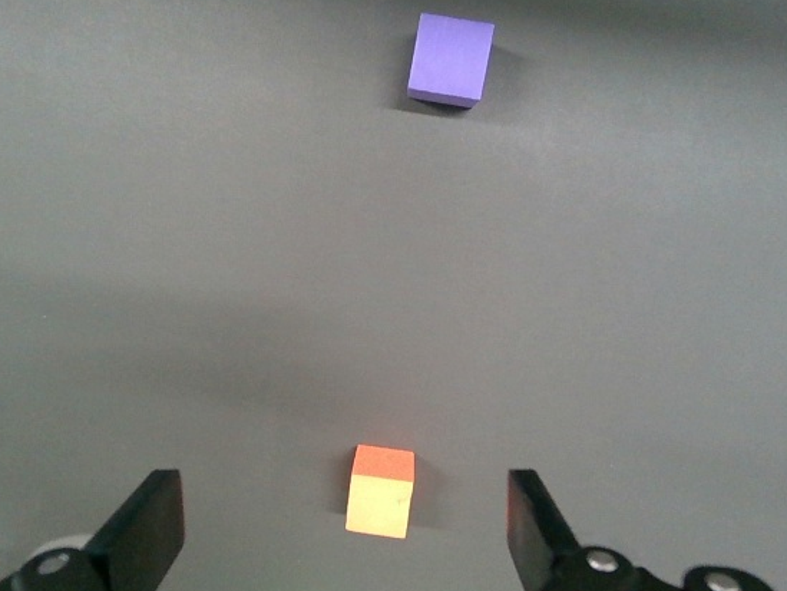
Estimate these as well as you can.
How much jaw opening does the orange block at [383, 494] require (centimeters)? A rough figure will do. Around 6 centimeters across.
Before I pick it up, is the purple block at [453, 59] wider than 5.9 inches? nope
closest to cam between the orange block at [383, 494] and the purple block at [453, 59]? The purple block.
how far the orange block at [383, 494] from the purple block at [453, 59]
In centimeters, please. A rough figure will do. Roughly 40 centimeters in a straight line.
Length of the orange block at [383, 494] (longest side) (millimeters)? close to 86 millimeters
